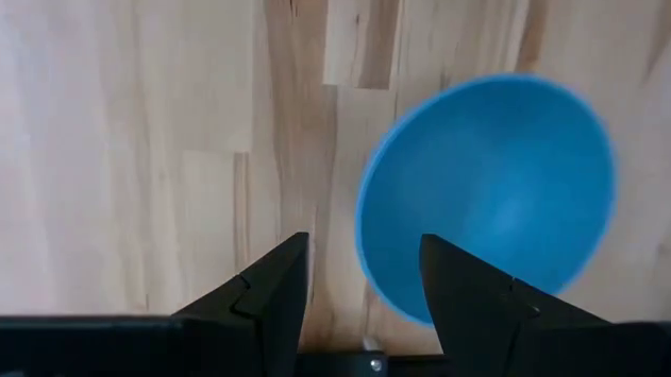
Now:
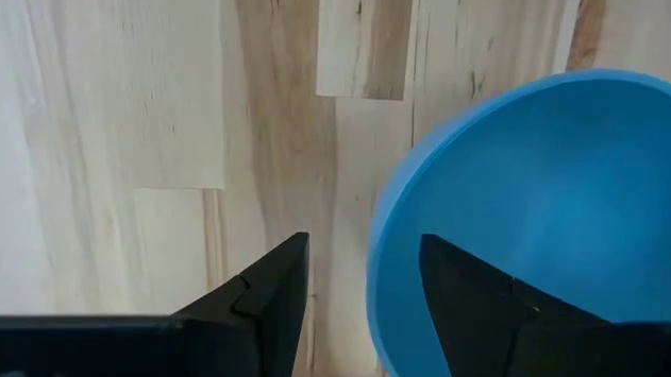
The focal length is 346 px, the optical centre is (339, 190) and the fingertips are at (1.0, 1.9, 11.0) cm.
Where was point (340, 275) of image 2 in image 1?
[336, 227]
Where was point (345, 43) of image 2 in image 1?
[346, 43]
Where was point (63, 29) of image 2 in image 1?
[138, 25]
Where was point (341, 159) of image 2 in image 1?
[340, 134]
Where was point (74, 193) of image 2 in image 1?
[138, 154]
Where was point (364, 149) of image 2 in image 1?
[357, 126]
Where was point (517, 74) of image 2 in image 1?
[477, 73]
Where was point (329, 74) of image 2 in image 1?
[333, 68]
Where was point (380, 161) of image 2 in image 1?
[369, 137]
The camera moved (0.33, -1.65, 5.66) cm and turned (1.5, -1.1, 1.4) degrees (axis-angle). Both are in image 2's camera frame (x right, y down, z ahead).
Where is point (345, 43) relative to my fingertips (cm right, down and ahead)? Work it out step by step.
In image 1: (346, 43)
Lens distortion: small, but the point shifts too little to triangulate reliably
Depth ~ 16.7 cm
Right of the camera = (x - centre x) * depth / focal length = (345 - 339) * 16.7 / 346 = 0.3 cm
Down from the camera = (y - centre y) * depth / focal length = (43 - 190) * 16.7 / 346 = -7.1 cm
From the fingertips = (right, down, depth) - fingertips = (0.3, -7.1, 16.7) - (1.0, 1.9, 11.0) = (-0.7, -9.0, 5.7) cm
Between the fingers? no
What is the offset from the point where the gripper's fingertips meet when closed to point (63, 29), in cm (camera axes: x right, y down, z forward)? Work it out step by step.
In image 1: (138, 25)
Lens distortion: small
With the camera's turn undone = (138, 25) rotated by (-1.5, 1.1, -1.4) degrees = (145, 42)
Parallax in x = 145 - 63 = 82 px
Pixels from centre = 145 - 339 = -194 px
Depth = (focal length * move right - pixels from centre * move ahead) / parallax = (346 * 0.33 - (-194) * 5.66) / 82 = (114.18 - (-1098.04)) / 82 = 1212.22 / 82 = 14.8 cm
Right of the camera ~ -12.0 cm
Down from the camera ~ -7.0 cm
From the fingertips = (right, down, depth) - fingertips = (-12.0, -7.0, 14.8) - (1.0, 1.9, 11.0) = (-13.0, -8.9, 3.8) cm
Between the fingers? no
